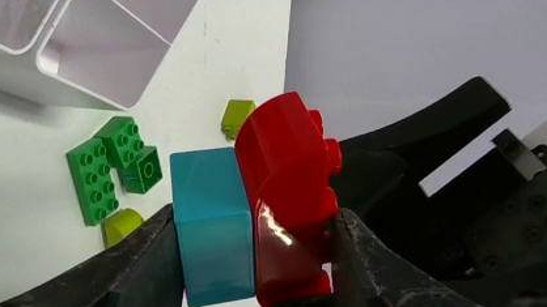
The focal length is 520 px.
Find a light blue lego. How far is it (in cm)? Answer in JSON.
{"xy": [212, 235], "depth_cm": 12.7}
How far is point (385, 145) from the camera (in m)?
0.21
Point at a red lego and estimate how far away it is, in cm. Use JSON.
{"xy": [291, 187], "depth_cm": 12.7}
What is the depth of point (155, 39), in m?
0.33
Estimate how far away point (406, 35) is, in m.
0.84
